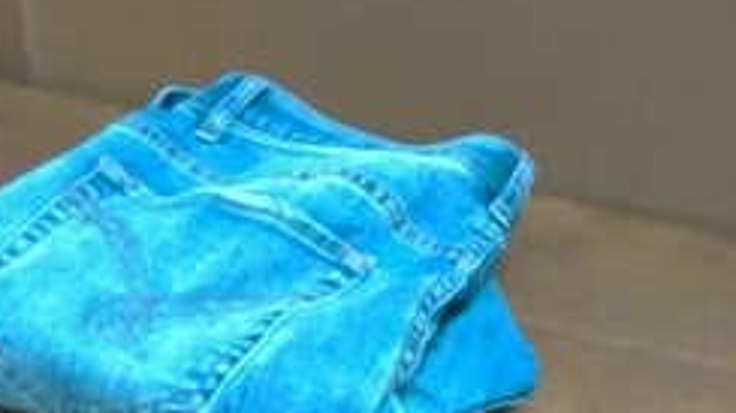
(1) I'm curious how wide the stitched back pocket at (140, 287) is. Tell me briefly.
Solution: Close to 4.9 inches.
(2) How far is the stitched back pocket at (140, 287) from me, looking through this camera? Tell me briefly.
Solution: It's 15.2 inches away.
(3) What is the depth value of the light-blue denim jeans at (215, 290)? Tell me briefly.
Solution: Roughly 15.7 inches from the viewpoint.
